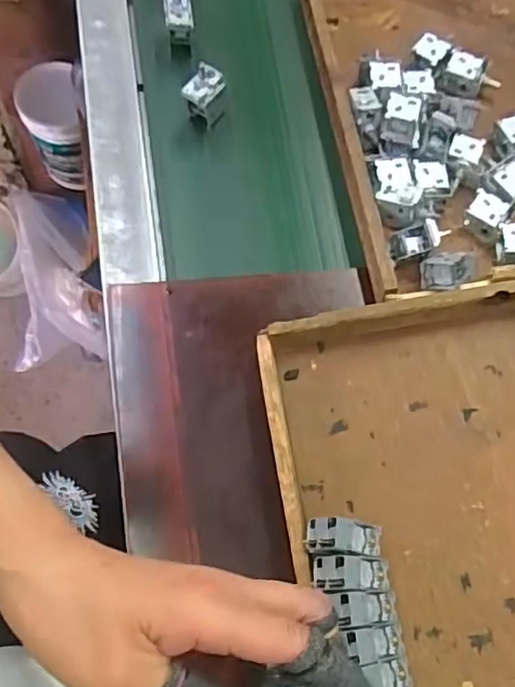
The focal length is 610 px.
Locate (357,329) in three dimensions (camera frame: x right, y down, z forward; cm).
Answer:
(8.5, -0.5, 50.3)

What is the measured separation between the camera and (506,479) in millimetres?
441

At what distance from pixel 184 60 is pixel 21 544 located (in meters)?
0.557

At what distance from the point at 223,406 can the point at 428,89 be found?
1.197ft

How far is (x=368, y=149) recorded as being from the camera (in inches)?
23.80

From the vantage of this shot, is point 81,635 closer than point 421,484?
Yes

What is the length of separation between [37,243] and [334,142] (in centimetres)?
51.3

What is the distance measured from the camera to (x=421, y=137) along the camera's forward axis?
0.583m

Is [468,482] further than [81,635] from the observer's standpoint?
Yes

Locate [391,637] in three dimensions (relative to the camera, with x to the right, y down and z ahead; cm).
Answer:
(9.3, 20.6, 38.1)

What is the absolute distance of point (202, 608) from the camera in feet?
0.770

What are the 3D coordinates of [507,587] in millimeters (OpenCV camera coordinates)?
(186, 182, 405)

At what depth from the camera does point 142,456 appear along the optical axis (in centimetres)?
49.8

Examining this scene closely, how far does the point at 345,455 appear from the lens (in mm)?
470

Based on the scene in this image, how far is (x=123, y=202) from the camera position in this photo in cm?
60.1

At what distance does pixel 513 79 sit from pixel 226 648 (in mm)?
635

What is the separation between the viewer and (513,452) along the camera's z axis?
0.451 meters

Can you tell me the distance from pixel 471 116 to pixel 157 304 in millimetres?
336

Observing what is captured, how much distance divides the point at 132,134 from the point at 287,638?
19.90 inches

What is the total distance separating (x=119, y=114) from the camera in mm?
638
